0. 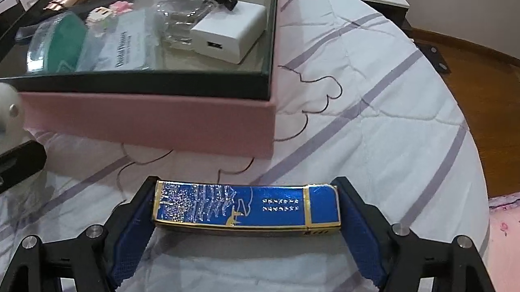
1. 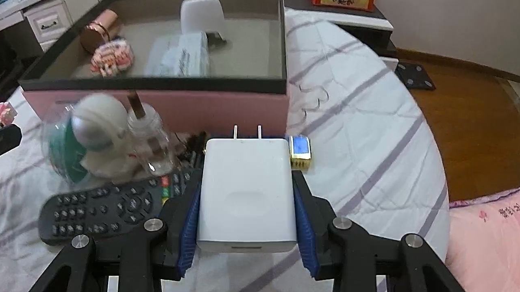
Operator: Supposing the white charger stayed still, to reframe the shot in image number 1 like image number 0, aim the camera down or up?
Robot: Down.
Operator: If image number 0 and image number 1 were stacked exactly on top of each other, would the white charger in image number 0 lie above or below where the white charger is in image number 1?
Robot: Above.
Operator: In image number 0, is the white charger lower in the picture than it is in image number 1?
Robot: No.
